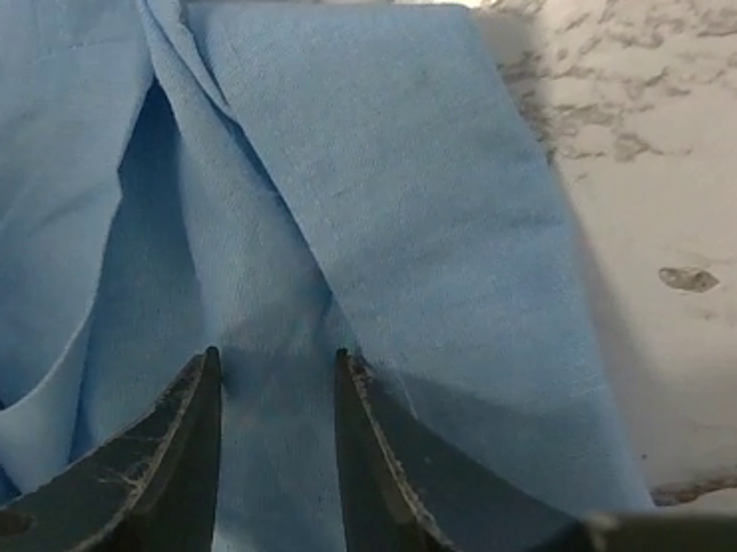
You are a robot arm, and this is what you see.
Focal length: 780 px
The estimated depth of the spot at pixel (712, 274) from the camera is 4.5 in.
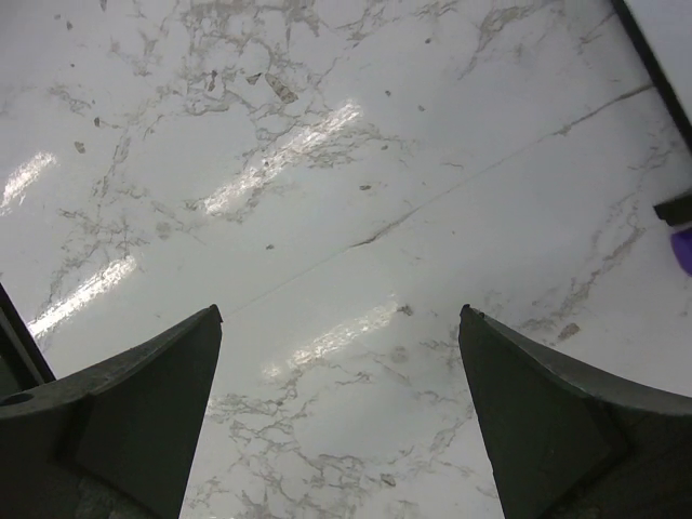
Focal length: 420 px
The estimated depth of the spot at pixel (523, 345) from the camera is 4.2 in.
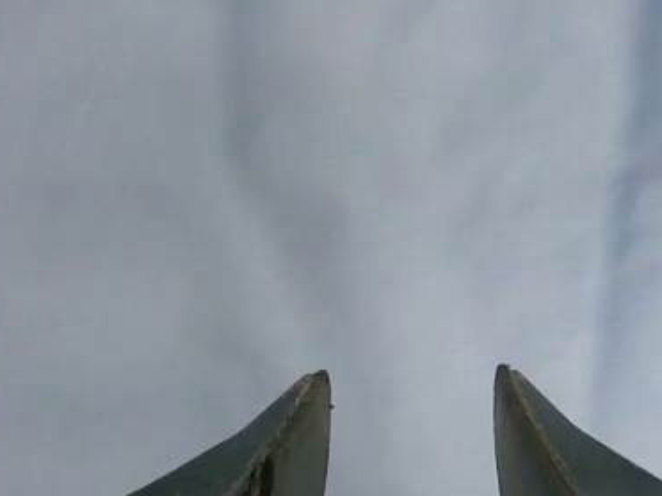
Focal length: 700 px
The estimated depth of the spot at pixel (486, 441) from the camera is 9.7 in.
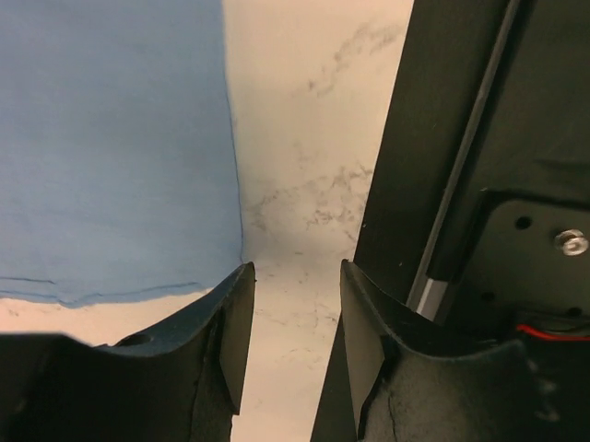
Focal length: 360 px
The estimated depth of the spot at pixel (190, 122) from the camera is 6.3 in.
